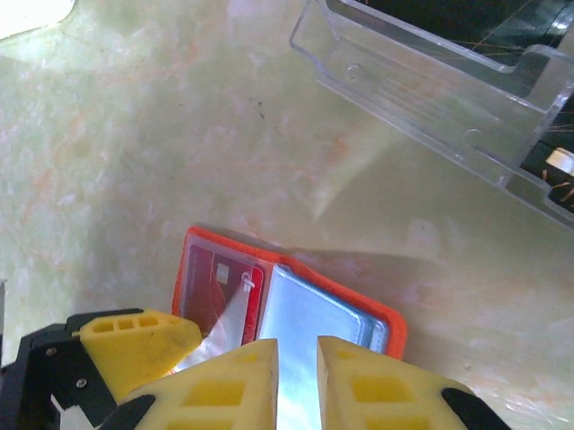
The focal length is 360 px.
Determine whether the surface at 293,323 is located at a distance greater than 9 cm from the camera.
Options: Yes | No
Yes
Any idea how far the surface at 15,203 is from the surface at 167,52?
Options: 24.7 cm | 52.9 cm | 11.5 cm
24.7 cm
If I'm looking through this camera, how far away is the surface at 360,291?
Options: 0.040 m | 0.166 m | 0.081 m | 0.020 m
0.166 m
